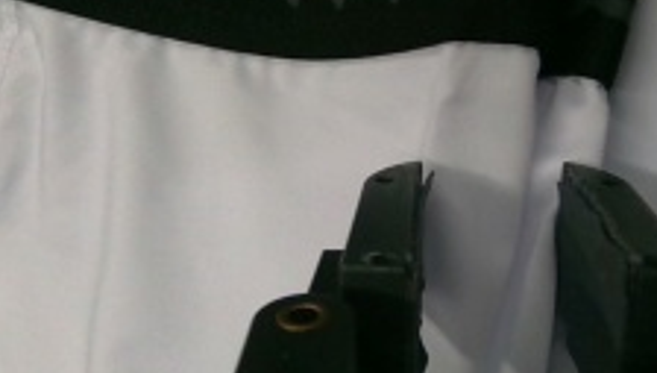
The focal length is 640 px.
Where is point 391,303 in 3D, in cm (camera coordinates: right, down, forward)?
(0.7, 1.2, 6.8)

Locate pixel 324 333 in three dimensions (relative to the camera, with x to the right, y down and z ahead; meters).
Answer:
(0.000, 0.014, 0.064)

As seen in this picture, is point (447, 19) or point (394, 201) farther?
point (447, 19)

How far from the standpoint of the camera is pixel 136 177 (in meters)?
0.126

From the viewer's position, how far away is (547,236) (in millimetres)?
87

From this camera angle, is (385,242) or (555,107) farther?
(555,107)

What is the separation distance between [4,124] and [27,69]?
0.048 ft

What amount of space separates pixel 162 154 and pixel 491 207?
0.219 feet

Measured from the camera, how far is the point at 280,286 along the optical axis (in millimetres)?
110

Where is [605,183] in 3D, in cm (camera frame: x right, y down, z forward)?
(3.6, 0.0, 7.9)

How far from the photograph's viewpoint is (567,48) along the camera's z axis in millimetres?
112

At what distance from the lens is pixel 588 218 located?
7.4 centimetres

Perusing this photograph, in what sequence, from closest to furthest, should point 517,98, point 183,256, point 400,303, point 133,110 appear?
1. point 400,303
2. point 517,98
3. point 183,256
4. point 133,110

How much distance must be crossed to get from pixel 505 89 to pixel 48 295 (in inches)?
4.02

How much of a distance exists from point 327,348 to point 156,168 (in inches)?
2.85

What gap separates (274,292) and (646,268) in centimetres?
6.4

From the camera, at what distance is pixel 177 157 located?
4.91 inches

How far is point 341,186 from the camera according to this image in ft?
0.346

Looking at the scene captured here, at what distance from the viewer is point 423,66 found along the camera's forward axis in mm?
112

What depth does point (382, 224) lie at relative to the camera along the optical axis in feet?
0.250

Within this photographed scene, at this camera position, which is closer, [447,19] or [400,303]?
[400,303]

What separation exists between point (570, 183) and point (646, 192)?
30mm

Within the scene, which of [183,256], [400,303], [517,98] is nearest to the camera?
[400,303]
